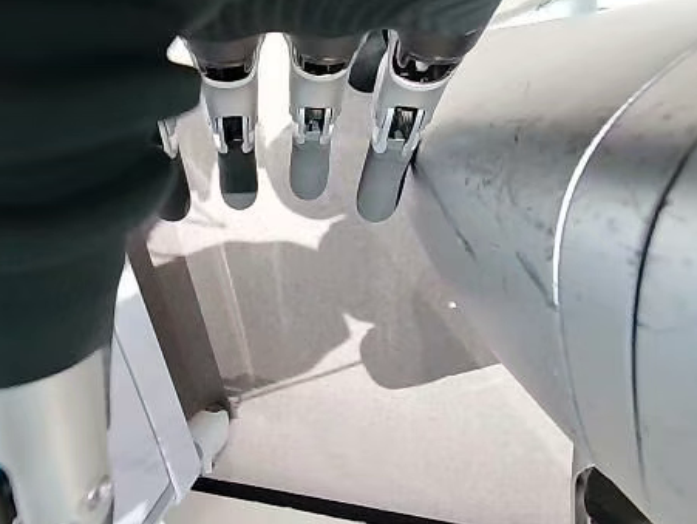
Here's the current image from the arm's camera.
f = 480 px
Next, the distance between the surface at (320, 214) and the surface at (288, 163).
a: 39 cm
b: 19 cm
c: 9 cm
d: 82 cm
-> c
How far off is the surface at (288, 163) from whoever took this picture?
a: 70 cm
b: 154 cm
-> a
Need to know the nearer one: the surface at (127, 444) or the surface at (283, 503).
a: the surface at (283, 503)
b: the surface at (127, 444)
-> b
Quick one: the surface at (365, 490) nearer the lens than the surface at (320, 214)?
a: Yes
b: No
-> b
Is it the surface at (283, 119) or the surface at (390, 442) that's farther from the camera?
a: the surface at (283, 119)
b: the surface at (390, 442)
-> b
